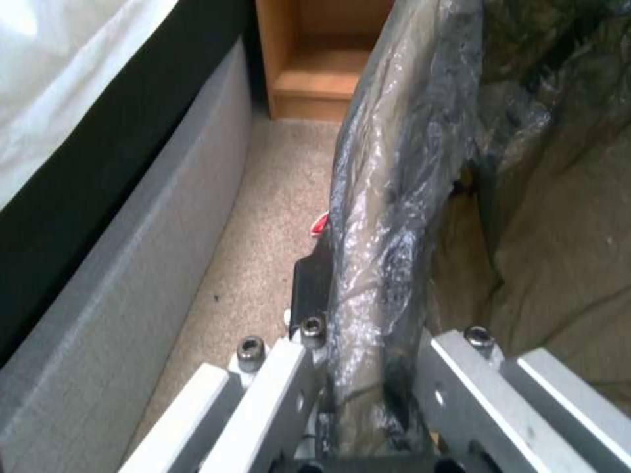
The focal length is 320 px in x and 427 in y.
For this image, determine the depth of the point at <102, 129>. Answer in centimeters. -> 40cm
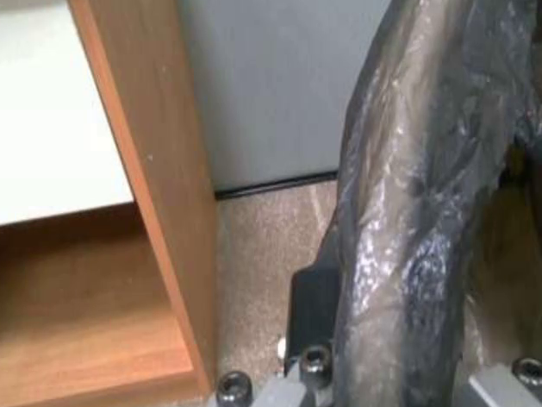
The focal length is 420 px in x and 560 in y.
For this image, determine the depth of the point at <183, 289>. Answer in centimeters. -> 45cm
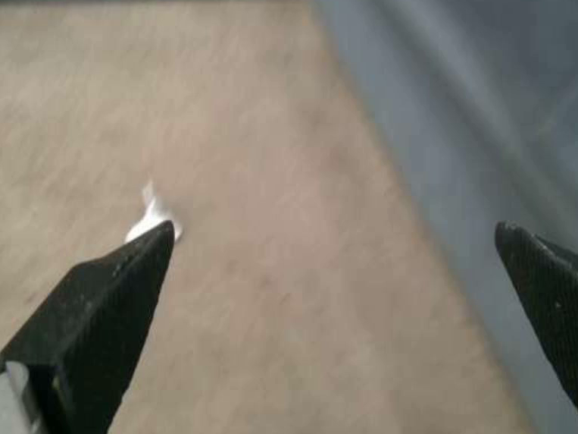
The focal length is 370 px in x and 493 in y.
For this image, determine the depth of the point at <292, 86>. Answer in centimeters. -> 81cm
